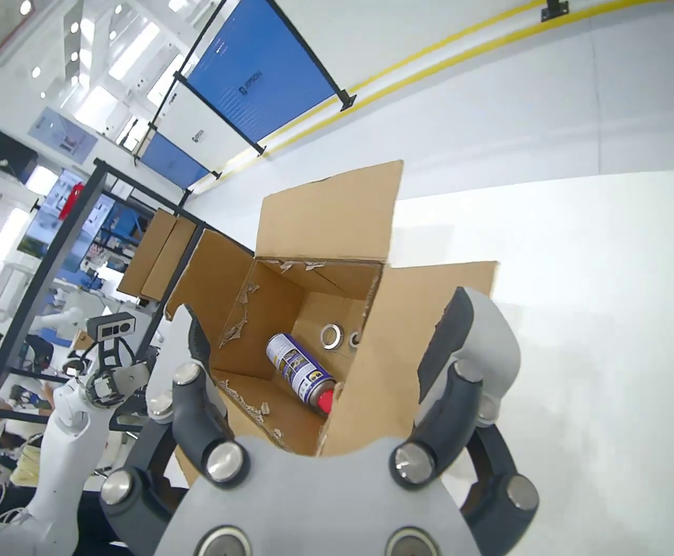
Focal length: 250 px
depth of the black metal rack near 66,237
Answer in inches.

The camera is 25.2 inches from the black metal rack near 66,237.

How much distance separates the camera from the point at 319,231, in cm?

It's 38.4 centimetres away.

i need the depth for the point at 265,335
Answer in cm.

Roughly 52.5 centimetres from the viewpoint.

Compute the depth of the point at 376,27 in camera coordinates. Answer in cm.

Somewhere near 167.7 centimetres.

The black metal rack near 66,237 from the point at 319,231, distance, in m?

That's roughly 0.744 metres.

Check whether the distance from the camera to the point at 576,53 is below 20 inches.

No

